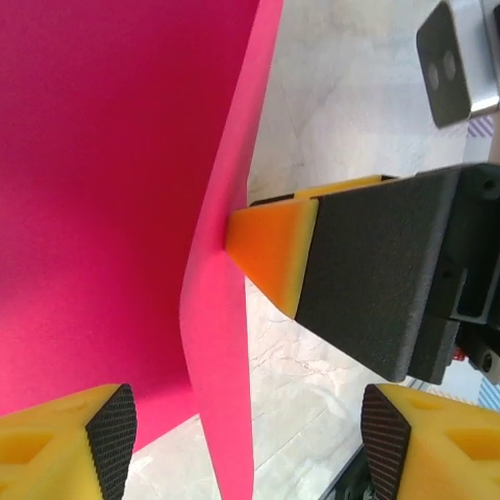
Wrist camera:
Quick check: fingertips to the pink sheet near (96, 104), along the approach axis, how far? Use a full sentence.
Looking down the gripper's axis, the fingertips are behind the pink sheet near (96, 104) by 6.4 cm.
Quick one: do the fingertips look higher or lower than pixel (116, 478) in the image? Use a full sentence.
The fingertips are higher in the image.
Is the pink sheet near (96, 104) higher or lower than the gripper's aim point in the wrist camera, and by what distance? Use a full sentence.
In the wrist view, the vertical jog that puts the tool tip in line with the pink sheet near (96, 104) is 5.8 cm up.
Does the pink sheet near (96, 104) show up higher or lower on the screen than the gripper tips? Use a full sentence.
The pink sheet near (96, 104) is higher in the image.
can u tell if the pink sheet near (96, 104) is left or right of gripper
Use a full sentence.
To center on the pink sheet near (96, 104), the arm must translate left.
